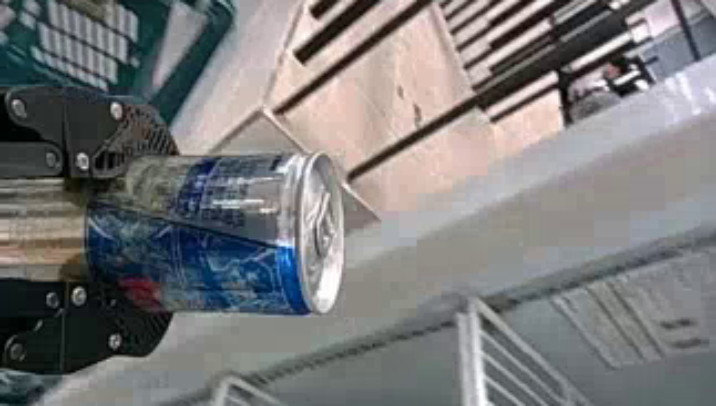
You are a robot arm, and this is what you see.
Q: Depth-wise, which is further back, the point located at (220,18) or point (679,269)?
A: Point (679,269)
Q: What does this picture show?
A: A black gripper is holding a blue and silver drink can in a room with slatted structures and pale surfaces in the background.
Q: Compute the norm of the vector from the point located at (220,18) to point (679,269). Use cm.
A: 32.3 centimeters
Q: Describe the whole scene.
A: A black gripper reaches in from the left and holds a blue and silver can with its lid facing right. Behind it are a pale beige structure with dark slats or gaps, a long whitish surface, and white bars near the bottom. Something dark green shows in the upper left corner, and the view looks tilted and a bit blurry.
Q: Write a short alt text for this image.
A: A black robotic gripper holding a blue and silver can.
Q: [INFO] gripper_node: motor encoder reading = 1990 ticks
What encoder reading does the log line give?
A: 1990 ticks
